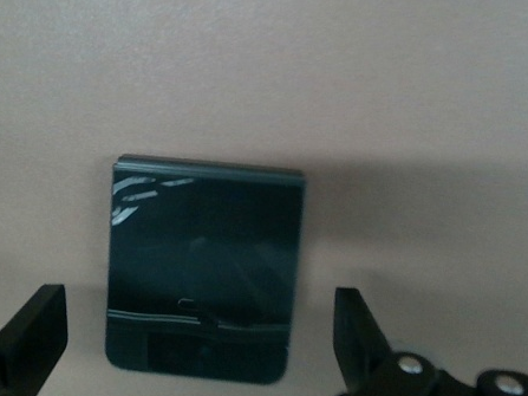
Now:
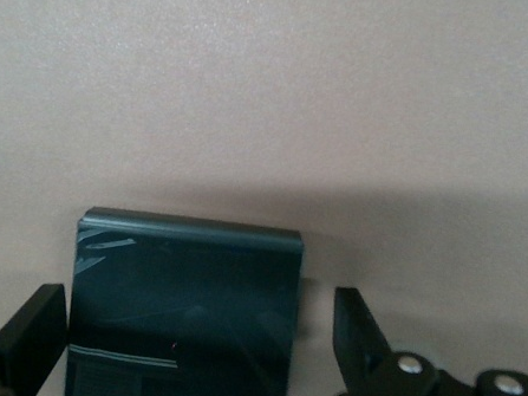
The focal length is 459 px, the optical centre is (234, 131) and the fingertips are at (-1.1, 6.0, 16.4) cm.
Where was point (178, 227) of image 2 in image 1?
[200, 169]
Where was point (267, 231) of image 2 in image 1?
[275, 170]
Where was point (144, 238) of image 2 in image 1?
[170, 177]
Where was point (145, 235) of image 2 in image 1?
[171, 175]
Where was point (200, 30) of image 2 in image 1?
out of view
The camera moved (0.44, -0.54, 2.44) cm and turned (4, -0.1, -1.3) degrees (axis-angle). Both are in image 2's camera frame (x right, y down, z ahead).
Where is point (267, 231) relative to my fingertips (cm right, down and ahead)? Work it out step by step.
In image 1: (275, 170)
Lens distortion: small
With the camera's turn undone = (275, 170) rotated by (-4, 0.1, 1.3) degrees = (275, 203)
Disparity in y = 203 - 231 = -28 px
Pixels from centre = 203 - 131 = 72 px
Depth = (focal length · move down - pixels from centre · move ahead) / disparity = (459 · (-0.54) - 72 · 2.44) / (-28) = (-247.86 - 175.68) / (-28) = -423.54 / (-28) = 15.1 cm
Right of the camera = (x - centre x) · depth / focal length = (267 - 234) · 15.1 / 459 = 1.1 cm
Down from the camera = (y - centre y) · depth / focal length = (231 - 131) · 15.1 / 459 = 3.3 cm
Offset = (right, down, depth) - fingertips = (1.1, 3.3, 15.1) - (-1.1, 6.0, 16.4) = (2.2, -2.7, -1.3) cm
If I closed now, would that point be between the fingertips? no
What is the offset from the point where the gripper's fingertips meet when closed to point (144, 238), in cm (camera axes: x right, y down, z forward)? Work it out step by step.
In image 1: (170, 177)
Lens distortion: small
With the camera's turn undone = (170, 177) rotated by (-4, 0.1, 1.3) degrees = (169, 208)
Disparity in y = 208 - 238 = -30 px
Pixels from centre = 208 - 131 = 77 px
Depth = (focal length · move down - pixels from centre · move ahead) / disparity = (459 · (-0.54) - 77 · 2.44) / (-30) = (-247.86 - 187.88) / (-30) = -435.74 / (-30) = 14.5 cm
Right of the camera = (x - centre x) · depth / focal length = (144 - 234) · 14.5 / 459 = -2.8 cm
Down from the camera = (y - centre y) · depth / focal length = (238 - 131) · 14.5 / 459 = 3.4 cm
Offset = (right, down, depth) - fingertips = (-2.8, 3.4, 14.5) - (-1.1, 6.0, 16.4) = (-1.7, -2.6, -1.9) cm
If I closed now, would that point be between the fingertips? no
